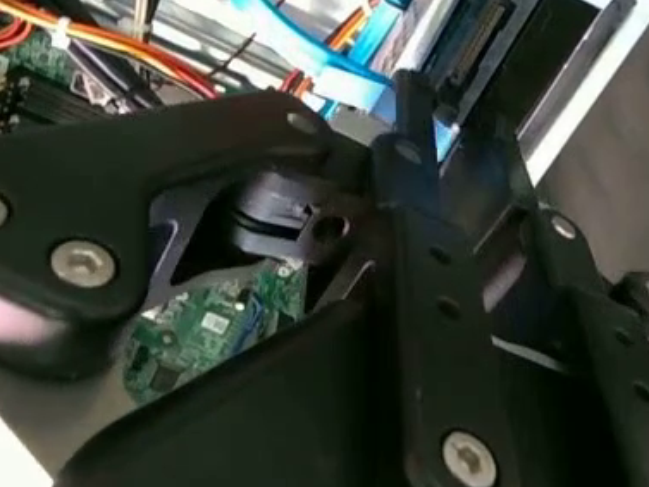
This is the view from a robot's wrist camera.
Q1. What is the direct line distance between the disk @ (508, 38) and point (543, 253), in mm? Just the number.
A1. 59

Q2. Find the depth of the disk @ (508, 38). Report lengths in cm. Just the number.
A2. 14.6

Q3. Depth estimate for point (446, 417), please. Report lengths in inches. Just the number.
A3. 2.7

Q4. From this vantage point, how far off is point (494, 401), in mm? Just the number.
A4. 74

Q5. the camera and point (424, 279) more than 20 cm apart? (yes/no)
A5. no

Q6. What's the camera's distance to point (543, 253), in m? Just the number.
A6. 0.111

